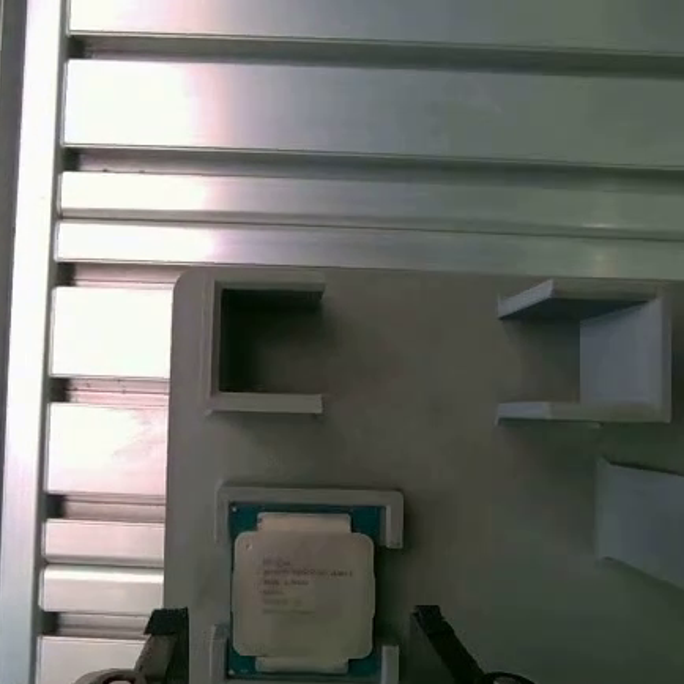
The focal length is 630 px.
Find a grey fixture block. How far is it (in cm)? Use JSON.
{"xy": [623, 315], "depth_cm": 17.9}
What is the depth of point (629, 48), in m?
0.214
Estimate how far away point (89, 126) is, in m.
0.215
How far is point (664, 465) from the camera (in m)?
0.203
